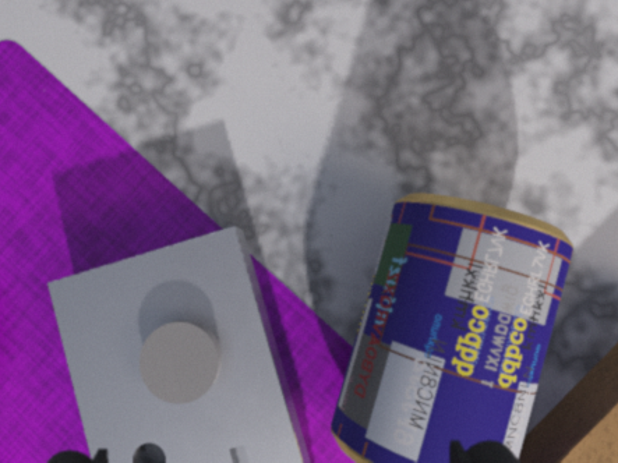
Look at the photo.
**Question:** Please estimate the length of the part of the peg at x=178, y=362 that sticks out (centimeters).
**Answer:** 1.0 cm

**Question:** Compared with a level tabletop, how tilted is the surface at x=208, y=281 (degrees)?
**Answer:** 0°

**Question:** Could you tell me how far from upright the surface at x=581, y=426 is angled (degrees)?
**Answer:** 1°

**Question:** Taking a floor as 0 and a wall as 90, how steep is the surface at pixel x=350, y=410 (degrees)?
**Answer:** 65°

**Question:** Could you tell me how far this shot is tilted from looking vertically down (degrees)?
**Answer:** 3°

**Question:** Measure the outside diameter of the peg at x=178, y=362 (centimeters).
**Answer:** 3.5 cm

